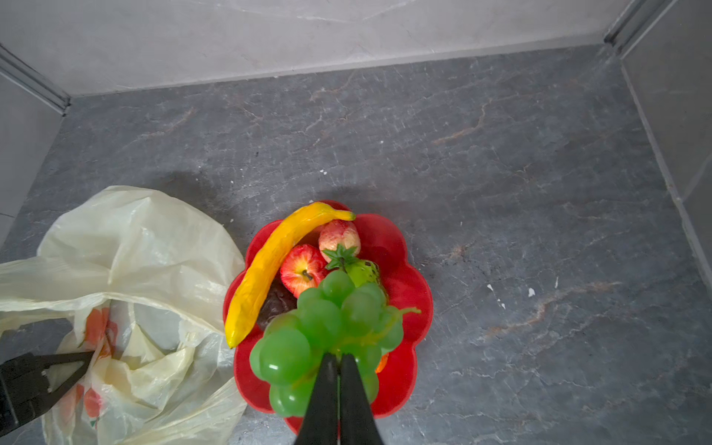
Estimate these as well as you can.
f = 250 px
Prompt: What's the depth to the dark fruit at pixel [275, 304]? Report lengths in millimeters. A rough figure will do.
Response: 302 mm

Prompt: What's the depth to the spot at [534, 429]? Report lengths in millimeters. A rough figure will do.
Response: 273 mm

Prompt: What's the depth to the spot at [68, 164]? Report lengths in millimeters. A rough figure will do.
Response: 528 mm

Prompt: What's the depth to the spot at [249, 228]? Report lengths in millimeters. A rough figure will do.
Response: 408 mm

Prompt: What's the depth to the spot at [522, 319]? Report lengths in millimeters. A rough figure will do.
Response: 307 mm

Prompt: What's the depth to the spot at [593, 261]? Report lengths in millimeters. A rough figure will do.
Response: 315 mm

